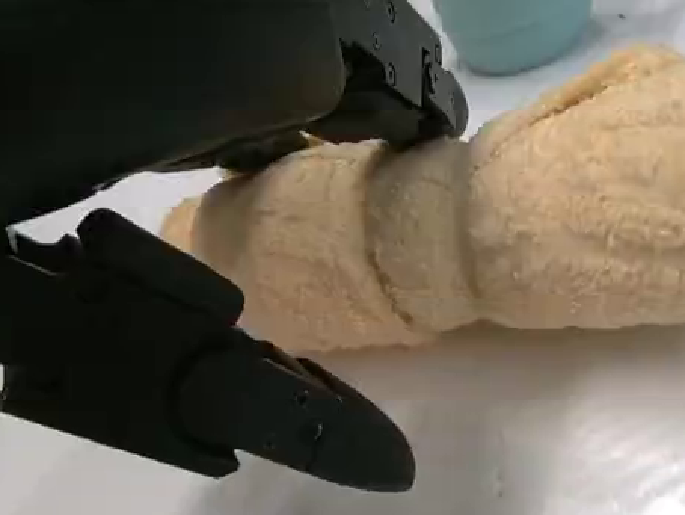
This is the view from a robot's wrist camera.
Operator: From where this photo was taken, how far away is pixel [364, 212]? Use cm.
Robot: Around 14.4 cm.
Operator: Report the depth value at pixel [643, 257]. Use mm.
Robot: It's 122 mm away.
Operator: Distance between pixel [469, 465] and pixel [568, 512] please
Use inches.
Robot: approx 1.1 in
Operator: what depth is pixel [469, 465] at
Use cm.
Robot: I'd estimate 15.4 cm.
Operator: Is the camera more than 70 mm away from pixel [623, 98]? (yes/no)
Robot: Yes
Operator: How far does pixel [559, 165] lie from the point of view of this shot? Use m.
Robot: Maybe 0.127 m.
